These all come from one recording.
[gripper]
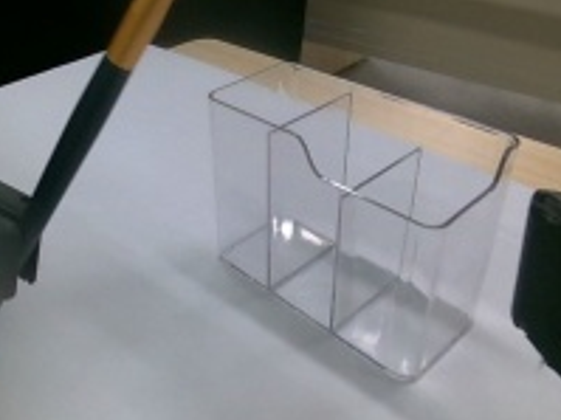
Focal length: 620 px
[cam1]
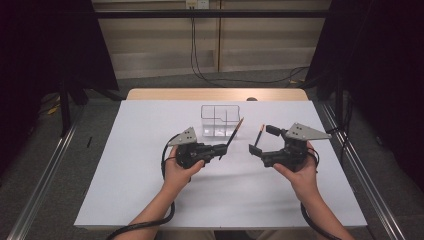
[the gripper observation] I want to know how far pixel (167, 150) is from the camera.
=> Looks like 45.1 cm.
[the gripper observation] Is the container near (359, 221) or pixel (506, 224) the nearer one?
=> I'd say the container near (359, 221).
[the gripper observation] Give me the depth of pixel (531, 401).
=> I'd say 27.7 cm.
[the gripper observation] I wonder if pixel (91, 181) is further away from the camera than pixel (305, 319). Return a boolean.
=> true
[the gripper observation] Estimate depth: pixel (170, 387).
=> Approximately 27.4 cm.
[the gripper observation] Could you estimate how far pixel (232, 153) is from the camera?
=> Maybe 29.8 cm.
